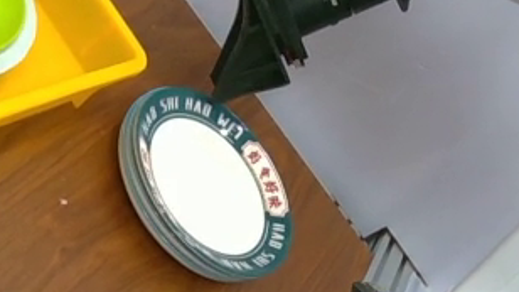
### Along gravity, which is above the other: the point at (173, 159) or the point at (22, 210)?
point at (173, 159)

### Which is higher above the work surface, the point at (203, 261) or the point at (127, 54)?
point at (127, 54)

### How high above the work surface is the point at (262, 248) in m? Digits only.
0.035

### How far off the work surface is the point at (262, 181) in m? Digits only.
0.038

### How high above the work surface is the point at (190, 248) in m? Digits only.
0.029

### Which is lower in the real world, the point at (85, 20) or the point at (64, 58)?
point at (64, 58)

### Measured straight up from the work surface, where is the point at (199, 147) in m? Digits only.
0.032

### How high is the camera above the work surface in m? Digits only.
0.397

